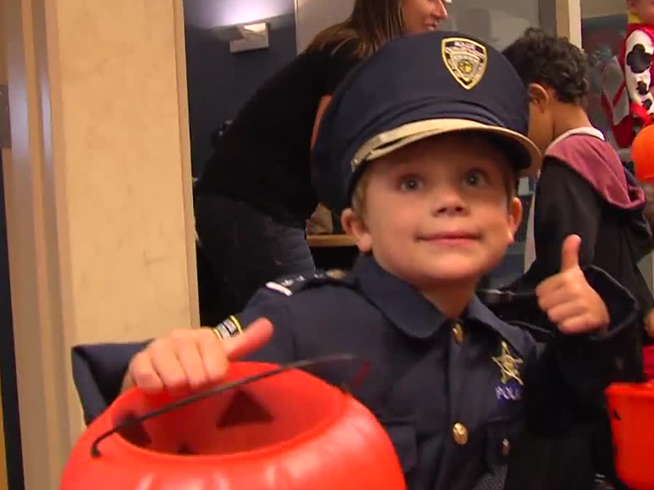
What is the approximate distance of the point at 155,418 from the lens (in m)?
0.72

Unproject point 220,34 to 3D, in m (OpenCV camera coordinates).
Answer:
(-0.38, -0.75, 3.01)

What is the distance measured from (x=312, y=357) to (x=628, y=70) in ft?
4.25

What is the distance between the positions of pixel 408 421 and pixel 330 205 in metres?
0.29

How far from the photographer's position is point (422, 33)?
91cm

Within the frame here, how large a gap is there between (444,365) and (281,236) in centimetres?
83

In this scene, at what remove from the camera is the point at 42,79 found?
1.16 meters

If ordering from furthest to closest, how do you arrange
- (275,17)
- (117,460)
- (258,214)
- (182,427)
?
(275,17), (258,214), (182,427), (117,460)

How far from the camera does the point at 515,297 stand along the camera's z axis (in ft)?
3.65

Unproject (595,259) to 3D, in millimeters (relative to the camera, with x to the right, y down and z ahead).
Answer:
(457, 24, 1415)

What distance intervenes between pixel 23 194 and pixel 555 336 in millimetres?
761

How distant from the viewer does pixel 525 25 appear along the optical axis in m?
2.39

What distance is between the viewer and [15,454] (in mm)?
1353

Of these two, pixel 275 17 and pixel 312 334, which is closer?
pixel 312 334

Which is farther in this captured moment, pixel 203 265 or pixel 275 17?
pixel 275 17

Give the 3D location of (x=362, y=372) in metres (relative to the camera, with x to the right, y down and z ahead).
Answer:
(0.03, 0.12, 0.78)

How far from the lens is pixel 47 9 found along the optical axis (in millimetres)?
1138

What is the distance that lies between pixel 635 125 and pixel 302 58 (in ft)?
2.42

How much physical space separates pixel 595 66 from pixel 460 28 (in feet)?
2.30

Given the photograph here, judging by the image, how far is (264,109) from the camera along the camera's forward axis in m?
1.68

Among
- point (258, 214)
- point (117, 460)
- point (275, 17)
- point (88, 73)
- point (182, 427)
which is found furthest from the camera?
point (275, 17)

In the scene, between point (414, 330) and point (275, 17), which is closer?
point (414, 330)

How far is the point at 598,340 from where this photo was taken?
849 millimetres
